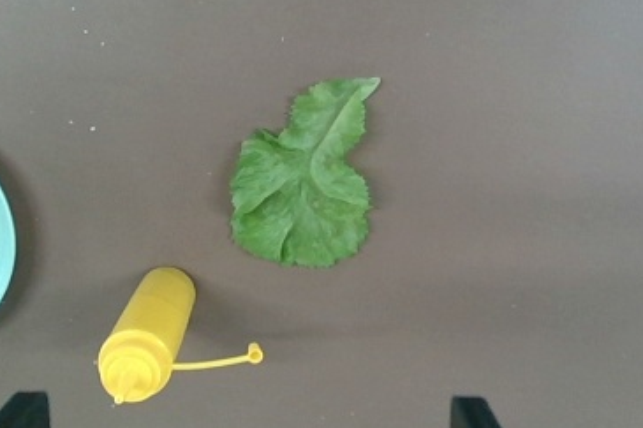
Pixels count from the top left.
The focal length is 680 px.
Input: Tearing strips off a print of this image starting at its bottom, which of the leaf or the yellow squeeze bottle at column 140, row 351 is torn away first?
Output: the yellow squeeze bottle
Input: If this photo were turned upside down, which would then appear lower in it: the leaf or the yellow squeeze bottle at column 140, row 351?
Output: the leaf
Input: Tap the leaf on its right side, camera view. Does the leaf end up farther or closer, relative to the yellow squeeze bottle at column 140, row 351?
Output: closer
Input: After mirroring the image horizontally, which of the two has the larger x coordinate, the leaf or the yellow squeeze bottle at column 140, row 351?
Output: the yellow squeeze bottle
